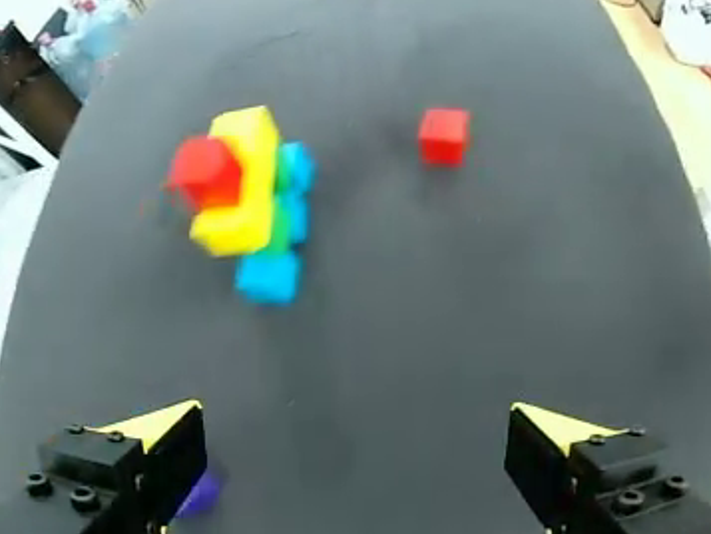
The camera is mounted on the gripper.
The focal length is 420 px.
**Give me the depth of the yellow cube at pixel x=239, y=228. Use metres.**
about 0.226 metres

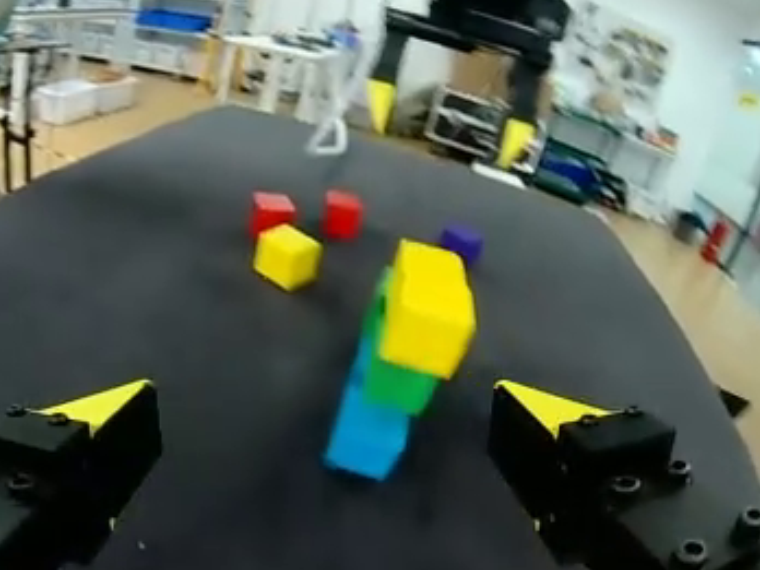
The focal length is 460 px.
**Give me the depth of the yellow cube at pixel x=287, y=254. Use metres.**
about 0.314 metres

